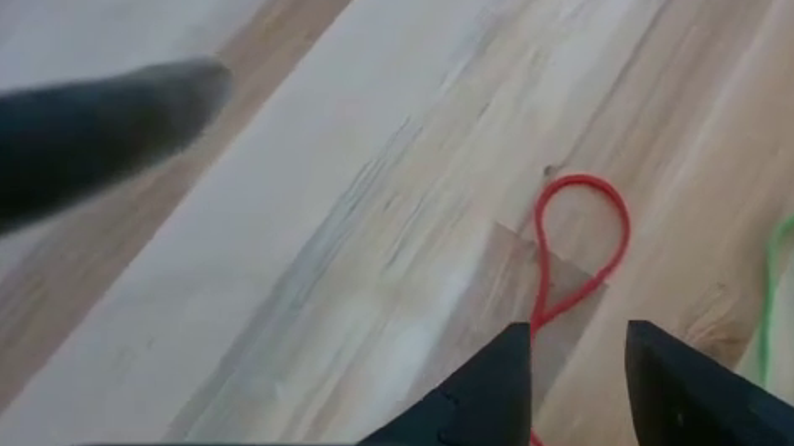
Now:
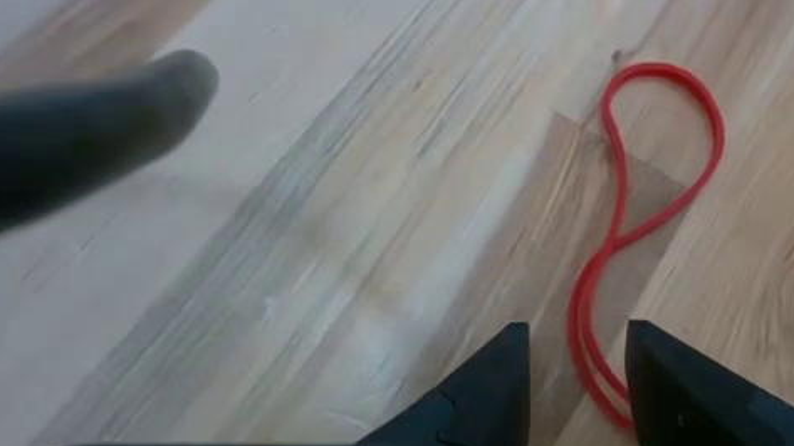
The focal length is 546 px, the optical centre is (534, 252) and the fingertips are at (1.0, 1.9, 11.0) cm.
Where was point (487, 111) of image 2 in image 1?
[442, 224]
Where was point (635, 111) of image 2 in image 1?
[562, 216]
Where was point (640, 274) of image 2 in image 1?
[561, 354]
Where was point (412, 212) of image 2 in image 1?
[383, 311]
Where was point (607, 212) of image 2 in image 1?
[534, 300]
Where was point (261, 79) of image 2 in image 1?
[265, 212]
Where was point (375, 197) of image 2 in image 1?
[355, 300]
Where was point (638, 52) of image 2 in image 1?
[565, 166]
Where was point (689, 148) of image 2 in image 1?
[603, 245]
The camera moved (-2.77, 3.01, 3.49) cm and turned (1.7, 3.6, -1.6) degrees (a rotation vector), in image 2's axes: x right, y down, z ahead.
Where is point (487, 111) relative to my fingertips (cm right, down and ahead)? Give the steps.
Match in image 1: (442, 224)
Lens distortion: small
Without the rotation = (442, 224) rotated by (-1.7, -3.6, 1.6) degrees = (407, 237)
Disparity in y = 237 - 111 = 126 px
Pixels from centre = 237 - 252 = -15 px
Depth = (focal length · move down - pixels from centre · move ahead) / disparity = (546 · 3.01 - (-15) · 3.49) / 126 = (1643.46 - (-52.35)) / 126 = 1695.81 / 126 = 13.5 cm
Right of the camera = (x - centre x) · depth / focal length = (487 - 534) · 13.5 / 546 = -1.2 cm
Down from the camera = (y - centre y) · depth / focal length = (111 - 252) · 13.5 / 546 = -3.5 cm
From the fingertips = (right, down, depth) - fingertips = (-1.2, -3.5, 13.5) - (1.0, 1.9, 11.0) = (-2.2, -5.4, 2.5) cm
Between the fingers? no
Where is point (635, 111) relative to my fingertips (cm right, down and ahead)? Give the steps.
Match in image 1: (562, 216)
Lens distortion: small
Without the rotation = (562, 216) rotated by (-1.7, -3.6, 1.6) degrees = (528, 233)
Disparity in y = 233 - 111 = 122 px
Pixels from centre = 233 - 252 = -19 px
Depth = (focal length · move down - pixels from centre · move ahead) / disparity = (546 · 3.01 - (-19) · 3.49) / 122 = (1643.46 - (-66.31)) / 122 = 1709.77 / 122 = 14.0 cm
Right of the camera = (x - centre x) · depth / focal length = (635 - 534) · 14.0 / 546 = 2.6 cm
Down from the camera = (y - centre y) · depth / focal length = (111 - 252) · 14.0 / 546 = -3.6 cm
From the fingertips = (right, down, depth) - fingertips = (2.6, -3.6, 14.0) - (1.0, 1.9, 11.0) = (1.6, -5.5, 3.0) cm
Between the fingers? no
